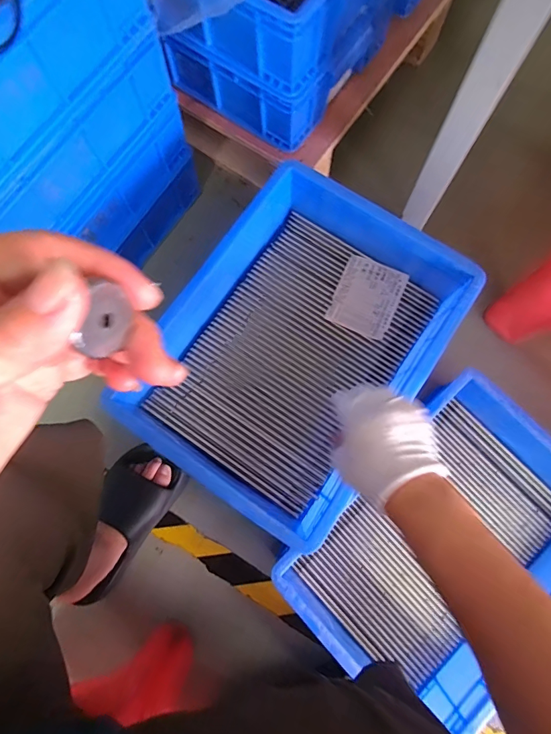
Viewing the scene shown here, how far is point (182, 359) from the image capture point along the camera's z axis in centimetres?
56.3

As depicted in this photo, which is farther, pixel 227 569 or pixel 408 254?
pixel 227 569

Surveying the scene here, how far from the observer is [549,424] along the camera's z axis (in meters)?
0.683

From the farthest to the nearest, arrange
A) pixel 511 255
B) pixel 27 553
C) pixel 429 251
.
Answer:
pixel 511 255
pixel 429 251
pixel 27 553

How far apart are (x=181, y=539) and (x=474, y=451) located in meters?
0.485

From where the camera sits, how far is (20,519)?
33.1cm

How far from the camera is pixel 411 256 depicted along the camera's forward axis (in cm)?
54.4

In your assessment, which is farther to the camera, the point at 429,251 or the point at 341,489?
the point at 429,251

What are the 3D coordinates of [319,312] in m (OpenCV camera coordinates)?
(0.062, -0.077, 0.570)

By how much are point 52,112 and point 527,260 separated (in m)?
0.834

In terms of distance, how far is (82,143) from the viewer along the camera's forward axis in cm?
48.6

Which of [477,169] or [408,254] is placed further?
[477,169]

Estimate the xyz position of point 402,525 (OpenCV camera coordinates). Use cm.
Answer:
(10.9, 13.7, 34.9)

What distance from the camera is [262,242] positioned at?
597 millimetres

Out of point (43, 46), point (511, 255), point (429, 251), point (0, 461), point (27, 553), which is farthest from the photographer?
point (511, 255)

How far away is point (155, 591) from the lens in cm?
61.7

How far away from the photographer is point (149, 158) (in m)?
0.594

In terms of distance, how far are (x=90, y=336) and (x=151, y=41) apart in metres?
0.513

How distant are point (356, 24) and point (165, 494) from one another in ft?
2.395

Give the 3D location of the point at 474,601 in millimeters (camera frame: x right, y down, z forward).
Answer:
(148, 175, 301)

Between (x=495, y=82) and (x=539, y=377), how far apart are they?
1.714 ft

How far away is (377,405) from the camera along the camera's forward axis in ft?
1.283

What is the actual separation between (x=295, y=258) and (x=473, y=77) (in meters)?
0.285
